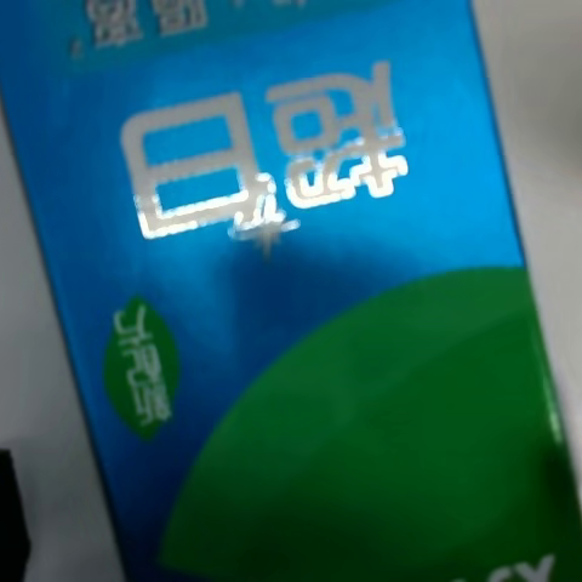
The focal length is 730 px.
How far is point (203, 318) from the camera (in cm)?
8.4
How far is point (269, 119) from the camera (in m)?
0.085
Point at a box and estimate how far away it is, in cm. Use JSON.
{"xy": [264, 181], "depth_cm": 8.4}
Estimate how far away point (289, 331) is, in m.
0.085
